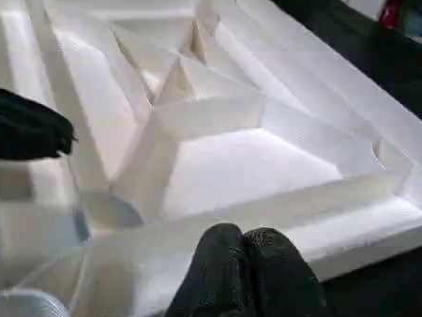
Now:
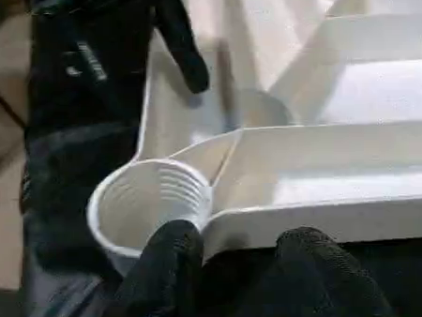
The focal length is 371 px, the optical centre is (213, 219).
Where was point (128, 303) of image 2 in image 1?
on the gripper
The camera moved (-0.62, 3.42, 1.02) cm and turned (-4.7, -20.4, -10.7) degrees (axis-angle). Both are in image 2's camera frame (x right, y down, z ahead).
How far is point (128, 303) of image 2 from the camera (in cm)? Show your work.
Same point in image 1: it moves with the camera, so can't triangulate
Depth ≈ 7.6 cm
